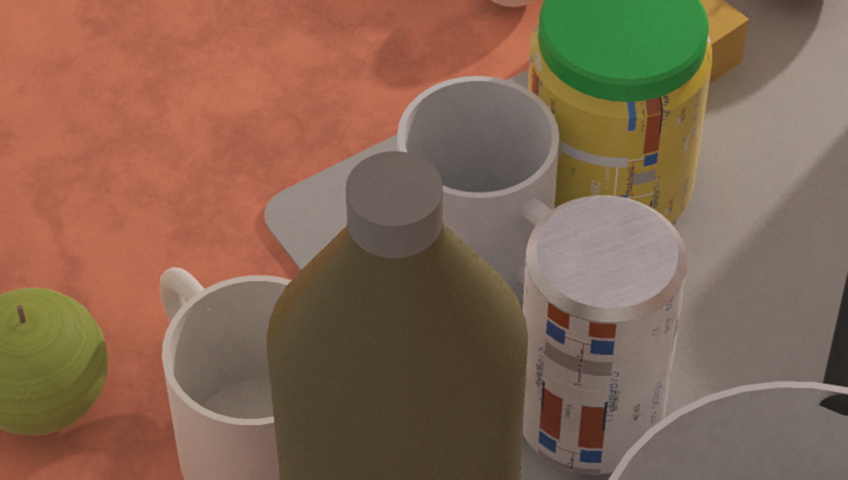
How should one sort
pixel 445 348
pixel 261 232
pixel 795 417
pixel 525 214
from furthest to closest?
pixel 261 232 > pixel 525 214 > pixel 795 417 > pixel 445 348

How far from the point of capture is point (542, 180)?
0.971 m

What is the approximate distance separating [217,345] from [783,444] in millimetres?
252

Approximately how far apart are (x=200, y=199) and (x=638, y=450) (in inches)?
11.92

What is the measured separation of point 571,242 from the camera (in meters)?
0.896

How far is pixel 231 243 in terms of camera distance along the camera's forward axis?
105.6 cm

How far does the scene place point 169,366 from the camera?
0.916m

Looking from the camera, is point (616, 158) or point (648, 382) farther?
point (616, 158)

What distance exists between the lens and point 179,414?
36.24 inches

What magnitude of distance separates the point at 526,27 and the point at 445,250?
1.544 ft

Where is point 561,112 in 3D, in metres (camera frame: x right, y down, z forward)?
(0.062, -0.058, 0.987)

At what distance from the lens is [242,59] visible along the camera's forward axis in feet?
3.712

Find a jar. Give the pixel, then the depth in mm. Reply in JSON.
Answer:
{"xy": [624, 96], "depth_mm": 968}

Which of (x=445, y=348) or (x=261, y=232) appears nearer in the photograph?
(x=445, y=348)

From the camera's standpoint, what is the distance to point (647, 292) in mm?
880

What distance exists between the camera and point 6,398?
94.7cm

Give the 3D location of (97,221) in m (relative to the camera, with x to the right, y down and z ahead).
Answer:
(-0.159, -0.009, 1.065)

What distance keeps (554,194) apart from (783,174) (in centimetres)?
14.1
